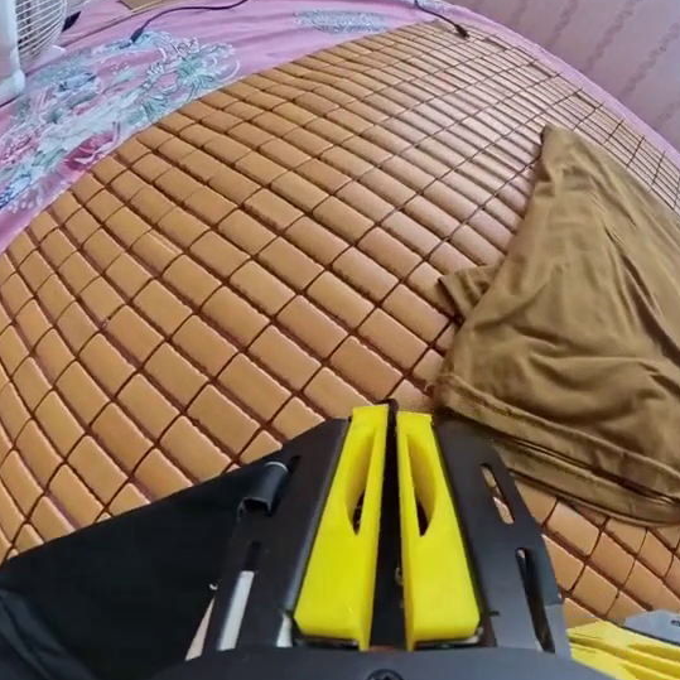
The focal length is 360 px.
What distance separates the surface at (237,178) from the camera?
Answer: 26.9 cm
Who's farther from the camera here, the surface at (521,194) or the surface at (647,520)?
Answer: the surface at (521,194)
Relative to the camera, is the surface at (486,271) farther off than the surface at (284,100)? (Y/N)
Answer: N
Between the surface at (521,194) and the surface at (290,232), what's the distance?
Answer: 20.3 cm
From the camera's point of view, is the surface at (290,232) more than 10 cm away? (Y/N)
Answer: Y
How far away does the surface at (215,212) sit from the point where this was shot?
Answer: 25.4 cm
